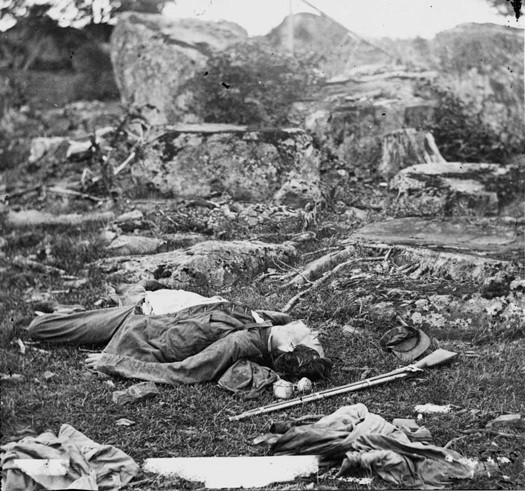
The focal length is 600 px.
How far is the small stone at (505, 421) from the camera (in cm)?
439.5
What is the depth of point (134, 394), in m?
4.320
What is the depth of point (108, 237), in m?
5.277
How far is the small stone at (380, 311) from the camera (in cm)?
491.0
